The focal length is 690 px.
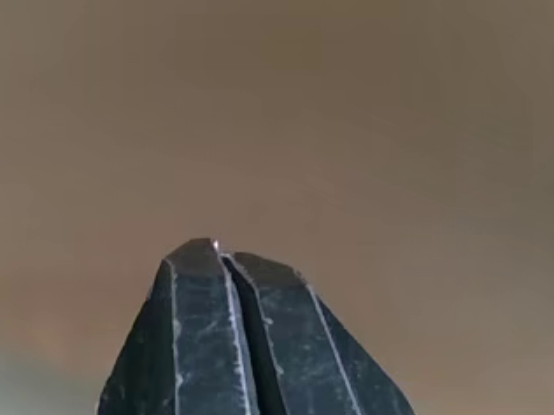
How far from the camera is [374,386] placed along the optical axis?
0.07 m

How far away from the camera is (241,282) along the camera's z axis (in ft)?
0.26

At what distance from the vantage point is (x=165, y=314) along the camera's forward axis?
7.1 cm

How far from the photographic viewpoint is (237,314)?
0.07 metres

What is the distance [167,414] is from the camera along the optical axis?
0.200 feet

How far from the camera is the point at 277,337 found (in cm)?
7.0

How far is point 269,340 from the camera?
0.229 ft
